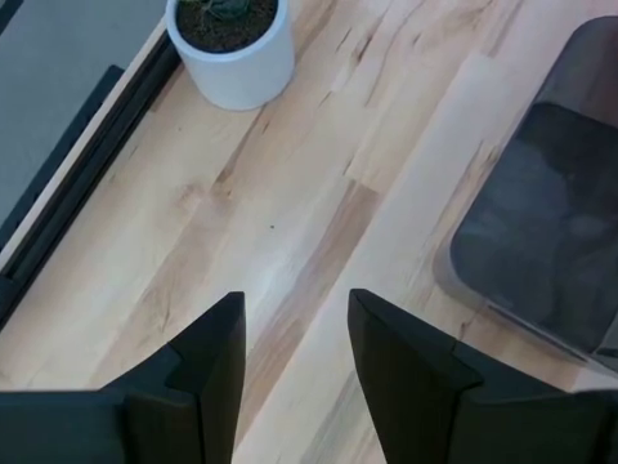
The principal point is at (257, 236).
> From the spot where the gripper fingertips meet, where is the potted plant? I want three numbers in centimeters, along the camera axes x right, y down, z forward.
[-3.1, -17.2, 20.3]
